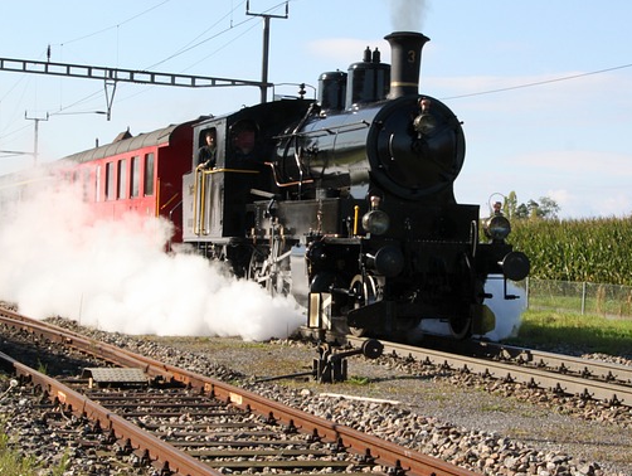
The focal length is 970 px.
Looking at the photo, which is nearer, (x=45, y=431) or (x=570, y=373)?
(x=45, y=431)

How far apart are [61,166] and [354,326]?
16.0m

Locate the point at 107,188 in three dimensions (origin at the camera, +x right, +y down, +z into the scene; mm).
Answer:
(-4612, -1100, 21272)

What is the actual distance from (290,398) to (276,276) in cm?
471

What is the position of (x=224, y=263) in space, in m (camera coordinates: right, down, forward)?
(-1.50, 0.42, 15.82)

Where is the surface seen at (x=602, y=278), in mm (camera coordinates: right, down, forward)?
(8018, 1142, 27286)

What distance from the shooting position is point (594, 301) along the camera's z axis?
22570mm

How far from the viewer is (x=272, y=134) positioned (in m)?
15.8

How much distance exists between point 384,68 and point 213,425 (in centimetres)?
701

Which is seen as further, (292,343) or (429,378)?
(292,343)

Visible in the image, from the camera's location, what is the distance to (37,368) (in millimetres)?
11520

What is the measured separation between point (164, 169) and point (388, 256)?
7.26 metres

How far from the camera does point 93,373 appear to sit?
10.4 metres

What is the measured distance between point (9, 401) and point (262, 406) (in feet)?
8.20

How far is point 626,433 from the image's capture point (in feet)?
28.2

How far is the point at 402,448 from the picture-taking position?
6782mm

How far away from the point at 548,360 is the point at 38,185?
17.5 m

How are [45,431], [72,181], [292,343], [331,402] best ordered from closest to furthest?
[45,431] → [331,402] → [292,343] → [72,181]

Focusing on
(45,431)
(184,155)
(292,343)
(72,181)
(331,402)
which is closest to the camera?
(45,431)

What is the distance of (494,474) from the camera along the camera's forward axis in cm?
682

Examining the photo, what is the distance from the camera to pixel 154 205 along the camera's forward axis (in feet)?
59.2

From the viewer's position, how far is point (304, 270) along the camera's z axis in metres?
12.8

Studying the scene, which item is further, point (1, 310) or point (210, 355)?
point (1, 310)
